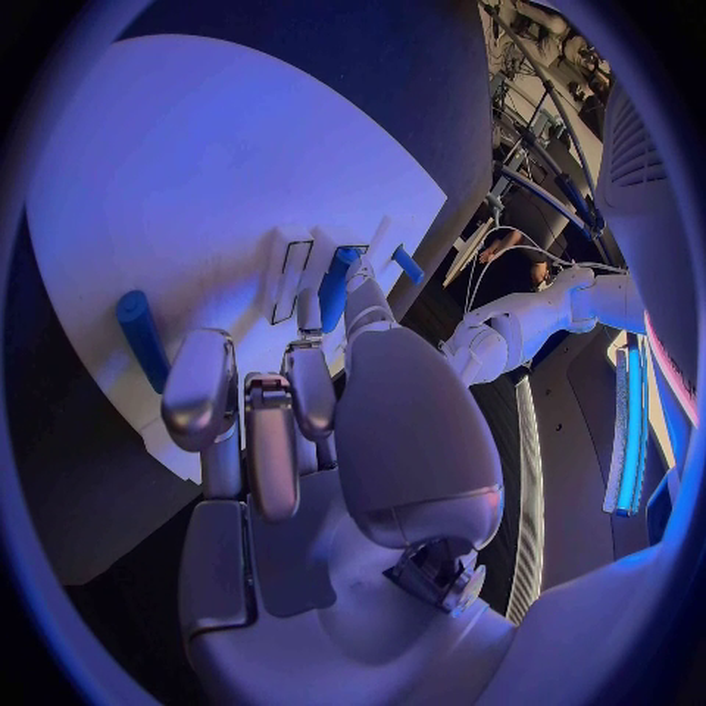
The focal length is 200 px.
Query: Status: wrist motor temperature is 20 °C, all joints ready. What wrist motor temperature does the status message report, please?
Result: 20 °C
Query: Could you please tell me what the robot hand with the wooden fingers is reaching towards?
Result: The fingers look like metal or smooth plastic rather than wood, and they are reaching towards a blue piece on the white surface.
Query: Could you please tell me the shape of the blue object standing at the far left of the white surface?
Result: A cylinder
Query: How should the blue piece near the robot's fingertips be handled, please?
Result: Pinch it gently between the thumb and a finger, keeping it steady and clear of the nearby pieces.
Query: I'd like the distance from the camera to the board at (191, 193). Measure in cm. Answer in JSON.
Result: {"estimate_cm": 5.2}
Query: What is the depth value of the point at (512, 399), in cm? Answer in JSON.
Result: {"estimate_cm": 211.3}
